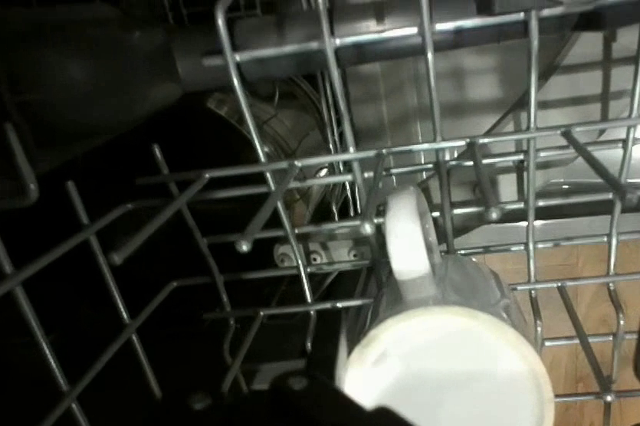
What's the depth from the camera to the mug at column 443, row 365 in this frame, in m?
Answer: 0.199 meters
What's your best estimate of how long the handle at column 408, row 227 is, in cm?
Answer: 4.5 centimeters
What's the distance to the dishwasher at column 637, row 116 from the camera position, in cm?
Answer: 24.0 centimeters
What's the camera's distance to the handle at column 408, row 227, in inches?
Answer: 8.2 inches
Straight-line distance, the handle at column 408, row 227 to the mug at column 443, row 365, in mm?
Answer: 52 millimeters
